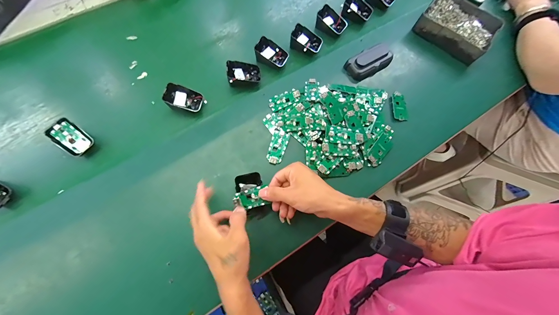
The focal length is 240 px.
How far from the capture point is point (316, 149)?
45.1cm

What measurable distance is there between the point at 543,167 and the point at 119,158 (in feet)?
3.573

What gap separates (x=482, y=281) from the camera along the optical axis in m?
0.254

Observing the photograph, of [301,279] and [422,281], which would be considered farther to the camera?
[301,279]

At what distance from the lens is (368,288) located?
46.8 cm

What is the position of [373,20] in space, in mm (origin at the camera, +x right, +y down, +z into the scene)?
(228, -330, 580)

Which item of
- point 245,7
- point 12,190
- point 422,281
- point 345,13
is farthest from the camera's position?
point 245,7

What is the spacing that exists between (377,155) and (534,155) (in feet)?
1.883

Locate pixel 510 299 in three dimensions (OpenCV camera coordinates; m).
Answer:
(0.209, 0.128, 0.217)

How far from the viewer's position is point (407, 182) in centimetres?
112.2

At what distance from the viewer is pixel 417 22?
0.553 m

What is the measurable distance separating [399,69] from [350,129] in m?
0.212

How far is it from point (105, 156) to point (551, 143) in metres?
1.067

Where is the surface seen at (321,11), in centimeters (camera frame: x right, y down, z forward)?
(9.5, -32.6, 53.8)

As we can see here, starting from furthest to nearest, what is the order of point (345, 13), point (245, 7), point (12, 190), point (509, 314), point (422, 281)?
point (245, 7), point (345, 13), point (12, 190), point (422, 281), point (509, 314)

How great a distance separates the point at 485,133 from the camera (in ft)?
2.355

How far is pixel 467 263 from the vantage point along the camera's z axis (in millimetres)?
331

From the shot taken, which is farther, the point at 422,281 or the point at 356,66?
the point at 356,66

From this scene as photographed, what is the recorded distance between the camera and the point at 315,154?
1.478 feet

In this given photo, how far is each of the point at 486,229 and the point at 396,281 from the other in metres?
0.159

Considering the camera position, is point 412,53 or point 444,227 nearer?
point 444,227

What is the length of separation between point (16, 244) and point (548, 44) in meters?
1.102

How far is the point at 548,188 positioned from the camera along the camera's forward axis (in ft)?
2.549
